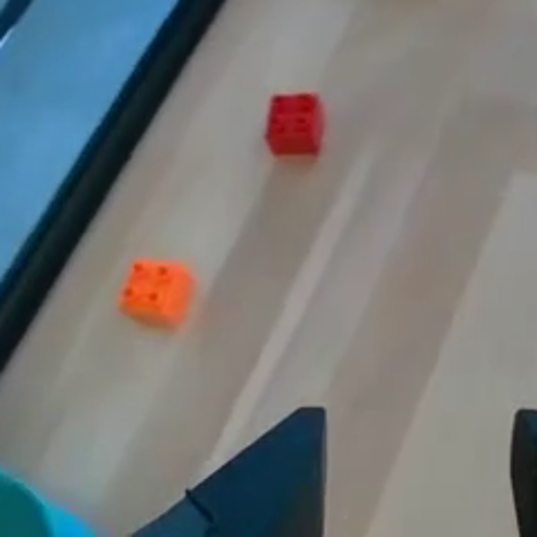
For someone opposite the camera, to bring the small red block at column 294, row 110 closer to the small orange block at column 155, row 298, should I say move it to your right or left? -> right
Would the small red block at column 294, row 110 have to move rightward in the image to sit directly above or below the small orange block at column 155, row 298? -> no
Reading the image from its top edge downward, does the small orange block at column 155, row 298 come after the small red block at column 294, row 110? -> yes
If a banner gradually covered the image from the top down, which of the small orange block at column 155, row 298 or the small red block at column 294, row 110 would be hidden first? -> the small red block
